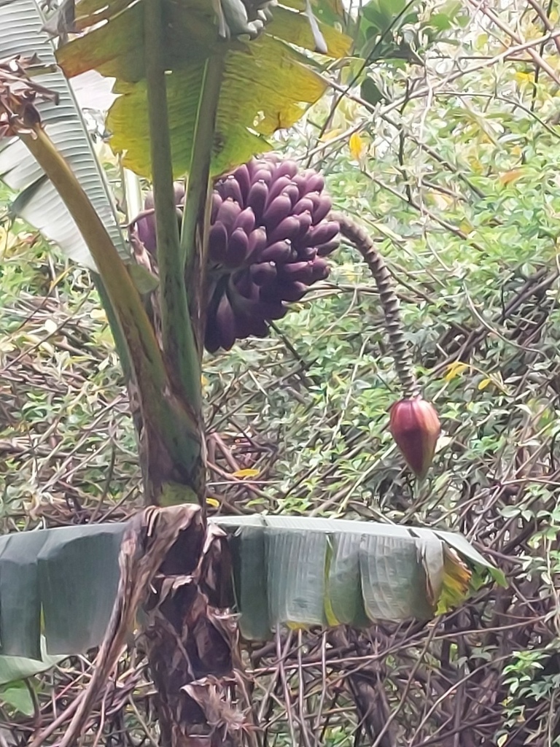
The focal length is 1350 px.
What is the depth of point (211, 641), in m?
2.67
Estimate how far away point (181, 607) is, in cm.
265.8
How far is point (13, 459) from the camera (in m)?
4.05
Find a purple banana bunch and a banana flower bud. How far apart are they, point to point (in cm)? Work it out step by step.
Purple banana bunch: pixel (259, 246), depth ~ 302.3 cm
Banana flower bud: pixel (415, 432), depth ~ 284.0 cm
Difference across the image ~ 52.5 cm
Depth difference = 302.3 - 284.0 = 18.3 cm
Straight-line distance = sqrt(difference across the image**2 + depth difference**2) = sqrt(52.5**2 + 18.3**2) = 55.6 cm
